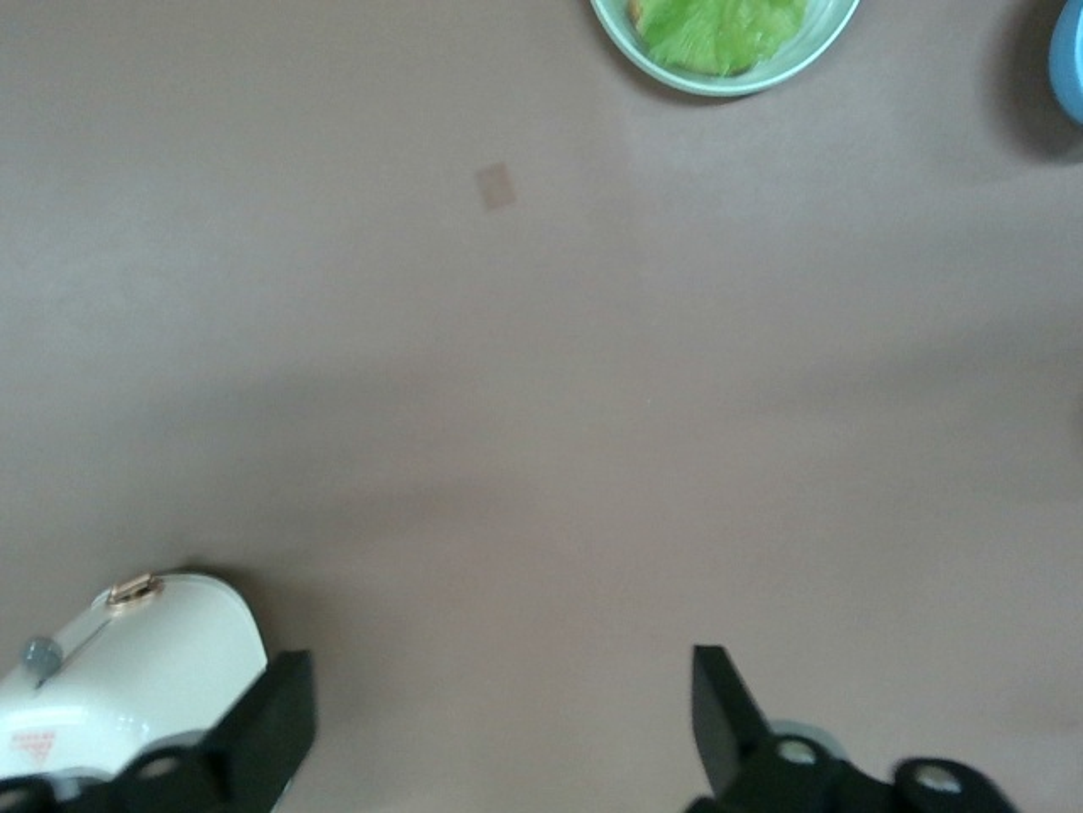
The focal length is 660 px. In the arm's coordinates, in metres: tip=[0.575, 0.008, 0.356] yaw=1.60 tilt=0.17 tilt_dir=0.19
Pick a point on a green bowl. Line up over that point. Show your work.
Green bowl: pixel (765, 71)
Spot straight below the gripper: (520, 376)
Error right in the image ≈ 0.177 m
Error up in the image ≈ 0.215 m
Image right, in the arm's axes = (cos(yaw), sin(yaw)) = (cos(1.60), sin(1.60)) = (-0.029, 1.000)
Image up, in the arm's axes = (-sin(yaw), cos(yaw)) = (-1.000, -0.029)
Move = error right × image right + error up × image up = 0.177 × (-0.029, 1.000) + 0.215 × (-1.000, -0.029) = (-0.220, 0.171) m
Target = tip + move = (0.575, 0.008) + (-0.220, 0.171) = (0.355, 0.179) m
Length of the move = √((-0.220)² + 0.171²) = 0.279 m
Already lined up (within 0.02 m)? 0.279 ≥ 0.02, so no
